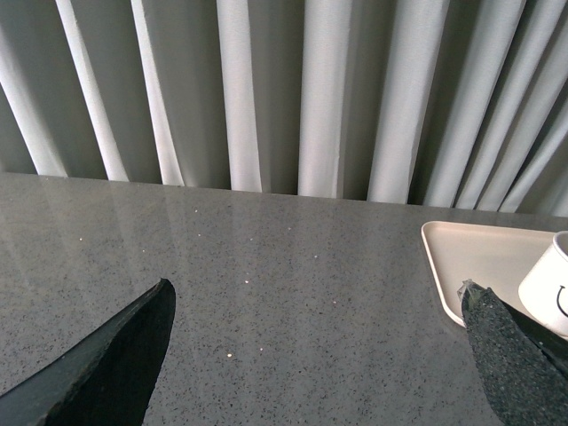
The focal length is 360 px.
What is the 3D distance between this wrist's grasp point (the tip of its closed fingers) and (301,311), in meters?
0.327

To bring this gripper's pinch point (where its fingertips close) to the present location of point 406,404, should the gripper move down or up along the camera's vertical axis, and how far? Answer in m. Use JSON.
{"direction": "down", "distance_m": 0.149}

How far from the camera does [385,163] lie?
0.615m

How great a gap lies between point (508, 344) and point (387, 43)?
54.5 centimetres

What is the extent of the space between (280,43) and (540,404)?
0.569 metres

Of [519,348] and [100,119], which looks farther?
[100,119]

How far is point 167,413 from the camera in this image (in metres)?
0.311

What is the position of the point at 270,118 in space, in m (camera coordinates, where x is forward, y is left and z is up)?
(0.601, 0.022, 0.169)

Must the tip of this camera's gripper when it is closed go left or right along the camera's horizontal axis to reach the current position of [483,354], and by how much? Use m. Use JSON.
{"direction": "right", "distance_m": 0.041}

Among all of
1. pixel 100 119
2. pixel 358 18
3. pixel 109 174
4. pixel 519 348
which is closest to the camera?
pixel 519 348

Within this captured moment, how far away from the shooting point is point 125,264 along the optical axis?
48.6 cm

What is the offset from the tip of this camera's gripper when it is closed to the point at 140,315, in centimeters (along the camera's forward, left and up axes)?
(-2.1, 4.2, -0.1)

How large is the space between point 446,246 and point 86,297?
19.82 inches

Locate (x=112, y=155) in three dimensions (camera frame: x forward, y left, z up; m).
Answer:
(0.671, 0.325, 0.119)

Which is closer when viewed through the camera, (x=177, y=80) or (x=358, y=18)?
(x=358, y=18)

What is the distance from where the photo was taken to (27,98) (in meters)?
0.622

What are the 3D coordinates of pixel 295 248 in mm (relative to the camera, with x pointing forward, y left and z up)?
(523, -19, -45)

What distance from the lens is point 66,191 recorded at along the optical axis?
0.667m

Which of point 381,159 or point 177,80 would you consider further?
point 381,159

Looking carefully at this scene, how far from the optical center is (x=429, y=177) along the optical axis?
0.635 meters

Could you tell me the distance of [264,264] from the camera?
1.604 ft

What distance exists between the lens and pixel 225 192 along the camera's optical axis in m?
0.675

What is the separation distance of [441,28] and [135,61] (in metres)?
0.476

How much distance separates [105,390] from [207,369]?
1.004 feet

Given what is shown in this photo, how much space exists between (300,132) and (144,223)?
0.992 feet

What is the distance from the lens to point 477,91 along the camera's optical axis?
0.509 metres

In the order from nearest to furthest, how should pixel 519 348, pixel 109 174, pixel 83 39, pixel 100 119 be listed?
pixel 519 348 < pixel 83 39 < pixel 100 119 < pixel 109 174
